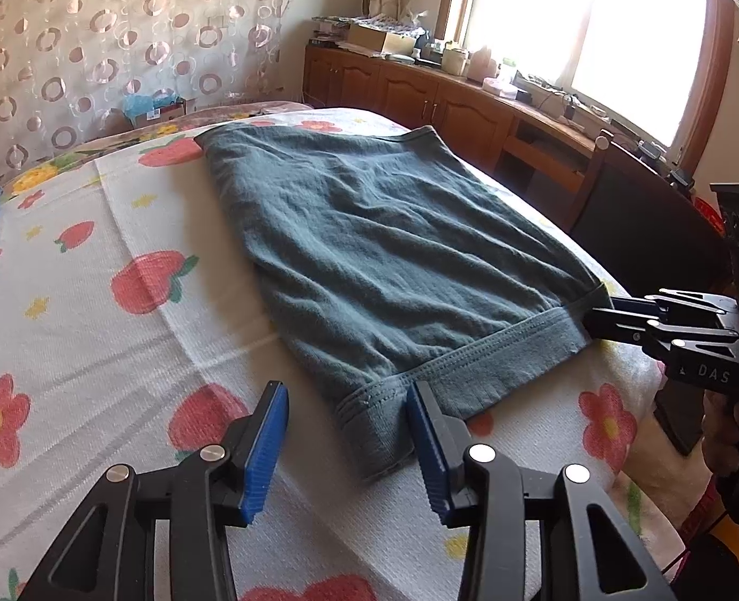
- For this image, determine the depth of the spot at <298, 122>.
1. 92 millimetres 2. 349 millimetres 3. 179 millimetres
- 2
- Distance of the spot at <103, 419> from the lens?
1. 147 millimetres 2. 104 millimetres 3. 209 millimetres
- 2
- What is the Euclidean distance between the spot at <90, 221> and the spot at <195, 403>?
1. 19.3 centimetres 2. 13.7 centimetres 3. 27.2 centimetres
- 1
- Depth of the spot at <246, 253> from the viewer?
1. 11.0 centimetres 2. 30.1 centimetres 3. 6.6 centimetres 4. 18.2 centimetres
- 4
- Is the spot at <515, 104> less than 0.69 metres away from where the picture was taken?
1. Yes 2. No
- 2
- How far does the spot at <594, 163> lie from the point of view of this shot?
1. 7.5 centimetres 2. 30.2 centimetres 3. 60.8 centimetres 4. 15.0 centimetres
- 3
